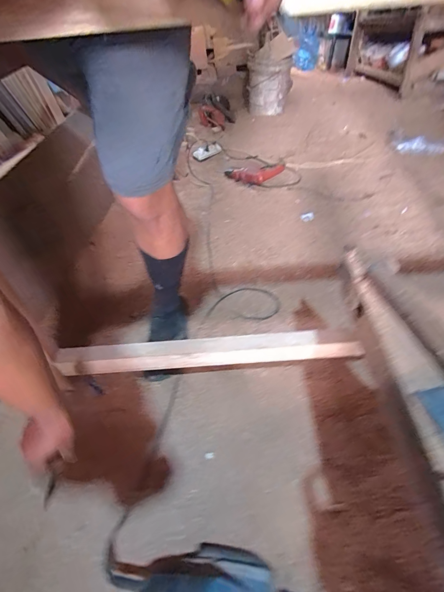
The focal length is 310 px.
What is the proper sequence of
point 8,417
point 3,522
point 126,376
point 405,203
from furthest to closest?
point 405,203 > point 126,376 > point 8,417 > point 3,522

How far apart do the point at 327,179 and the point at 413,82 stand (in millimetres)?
1268

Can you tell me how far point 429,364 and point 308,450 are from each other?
0.351 meters

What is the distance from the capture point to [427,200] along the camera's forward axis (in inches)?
50.23

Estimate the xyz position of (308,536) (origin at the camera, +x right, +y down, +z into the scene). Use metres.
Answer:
(0.146, 0.406, 0.516)

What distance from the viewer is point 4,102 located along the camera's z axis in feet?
4.635

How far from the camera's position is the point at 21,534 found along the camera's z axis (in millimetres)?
579

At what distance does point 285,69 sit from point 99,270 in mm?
1998

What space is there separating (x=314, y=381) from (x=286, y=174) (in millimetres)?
1152

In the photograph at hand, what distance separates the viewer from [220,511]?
1.884 feet

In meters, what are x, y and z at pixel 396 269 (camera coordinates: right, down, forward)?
(0.591, -0.091, 1.035)

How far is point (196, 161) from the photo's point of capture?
163.8cm

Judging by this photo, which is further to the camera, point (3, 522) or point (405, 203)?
point (405, 203)

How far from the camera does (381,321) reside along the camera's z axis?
0.437 meters

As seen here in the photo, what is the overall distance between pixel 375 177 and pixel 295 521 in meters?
1.508

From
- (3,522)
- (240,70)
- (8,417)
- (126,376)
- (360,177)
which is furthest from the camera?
(240,70)

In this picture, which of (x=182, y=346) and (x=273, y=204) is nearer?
(x=182, y=346)

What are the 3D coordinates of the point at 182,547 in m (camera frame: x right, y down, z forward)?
(-0.069, 0.441, 0.535)

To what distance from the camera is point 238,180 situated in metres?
1.537

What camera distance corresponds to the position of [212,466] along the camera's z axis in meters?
0.641

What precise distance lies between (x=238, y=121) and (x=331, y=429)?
2.251 meters

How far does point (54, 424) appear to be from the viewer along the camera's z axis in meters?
0.499

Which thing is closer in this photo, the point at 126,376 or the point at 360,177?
the point at 126,376
